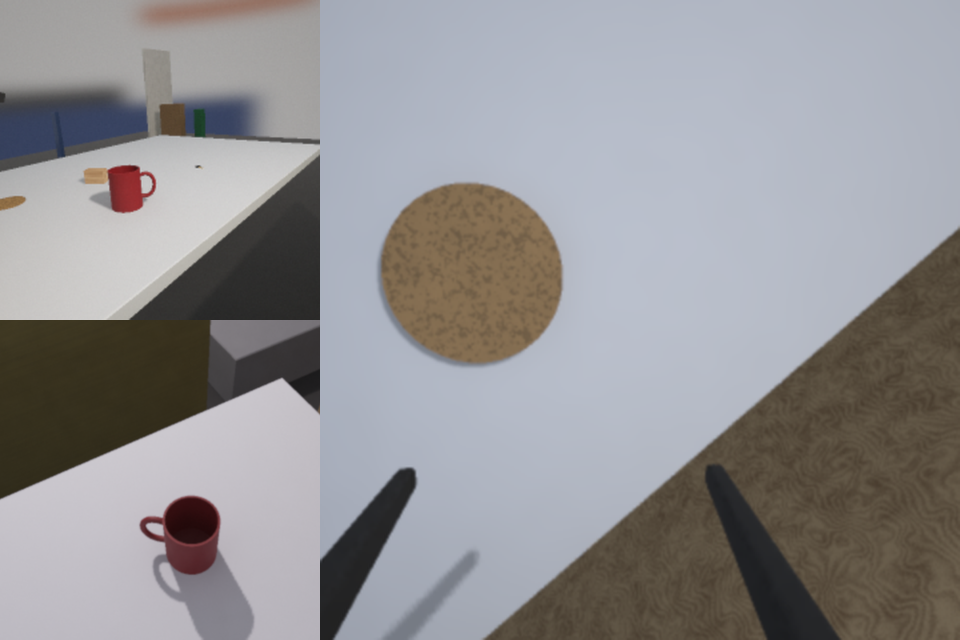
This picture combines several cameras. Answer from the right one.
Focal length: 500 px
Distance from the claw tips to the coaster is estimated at 132 millimeters.
